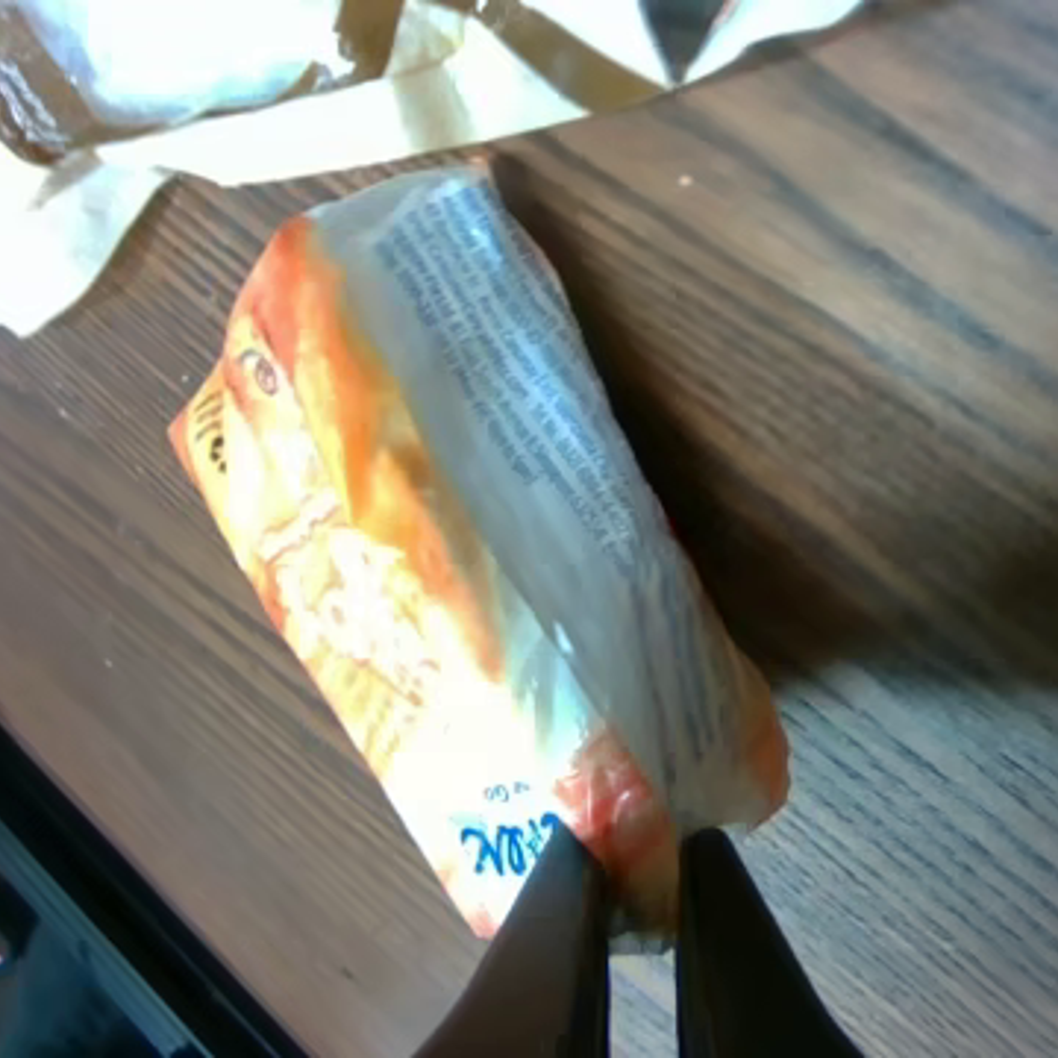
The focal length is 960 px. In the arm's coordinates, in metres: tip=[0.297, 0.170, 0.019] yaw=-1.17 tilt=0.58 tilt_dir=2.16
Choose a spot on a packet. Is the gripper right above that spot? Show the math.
Packet: pixel (404, 454)
Spot straight below the gripper: (788, 722)
Gap right in the image ≈ -0.027 m
Gap up in the image ≈ 0.040 m
Image right, in the arm's axes = (cos(yaw), sin(yaw)) = (cos(-1.17), sin(-1.17)) = (0.390, -0.921)
Image up, in the arm's axes = (-sin(yaw), cos(yaw)) = (0.921, 0.390)
Move = gap right × image right + gap up × image up = -0.027 × (0.390, -0.921) + 0.040 × (0.921, 0.390) = (0.026, 0.040) m
New position = tip + move = (0.297, 0.170) + (0.026, 0.040) = (0.323, 0.210) m
Distance to move = √(0.026² + 0.040²) = 0.048 m
Lined up (within 0.02 m)? 0.048 ≥ 0.02, so no
